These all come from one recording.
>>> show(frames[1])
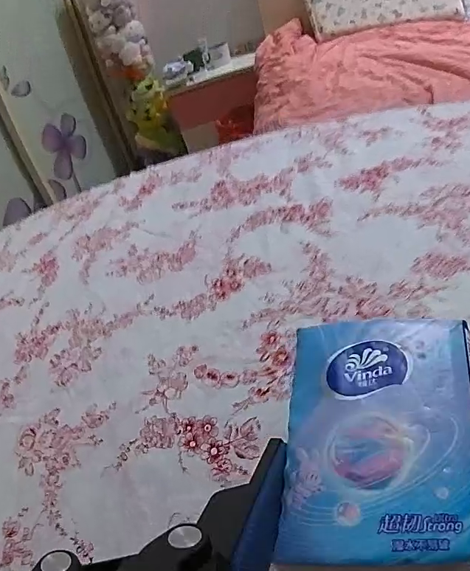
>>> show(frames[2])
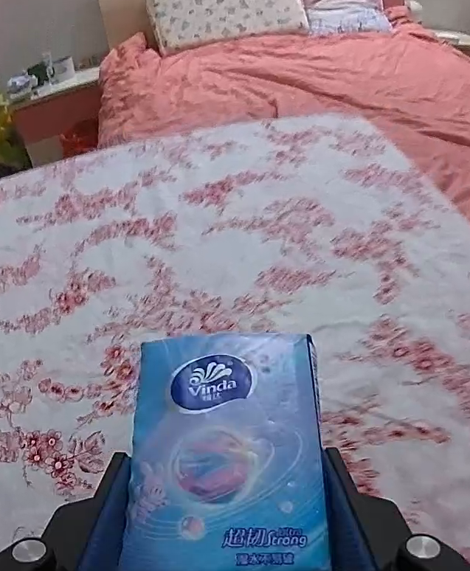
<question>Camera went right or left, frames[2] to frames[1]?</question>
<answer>Left.</answer>
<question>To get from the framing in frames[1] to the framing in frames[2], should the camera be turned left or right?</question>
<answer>Right.</answer>
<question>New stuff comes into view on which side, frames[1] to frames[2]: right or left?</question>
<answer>Right.</answer>
